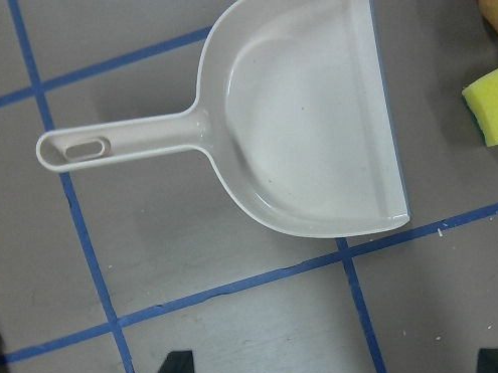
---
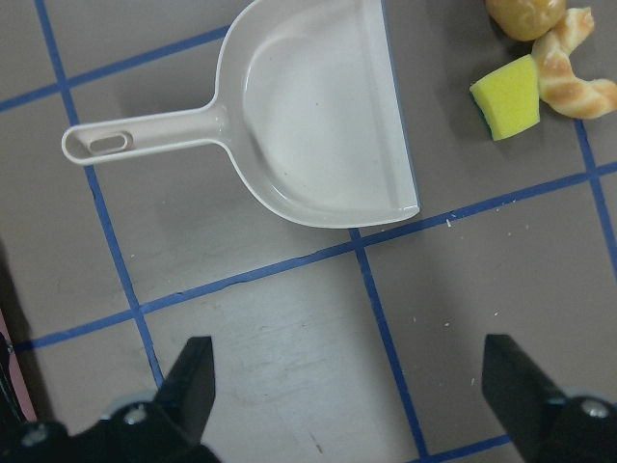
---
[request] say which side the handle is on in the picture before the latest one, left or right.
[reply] left
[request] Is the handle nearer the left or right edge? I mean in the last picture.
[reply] left
